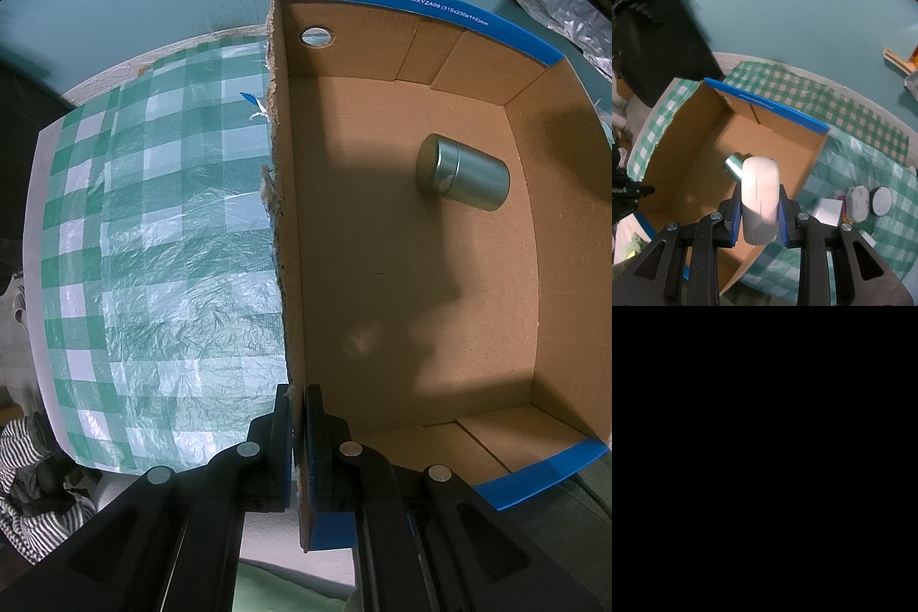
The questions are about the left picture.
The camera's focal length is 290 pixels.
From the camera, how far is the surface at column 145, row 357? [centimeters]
19.9 centimeters

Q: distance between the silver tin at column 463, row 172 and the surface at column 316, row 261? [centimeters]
12.0 centimeters

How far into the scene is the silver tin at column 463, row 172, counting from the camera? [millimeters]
156 millimeters

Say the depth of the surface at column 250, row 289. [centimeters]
19.7 centimeters

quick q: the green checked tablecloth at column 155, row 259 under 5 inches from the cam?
nope

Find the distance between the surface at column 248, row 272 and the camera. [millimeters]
197 millimeters

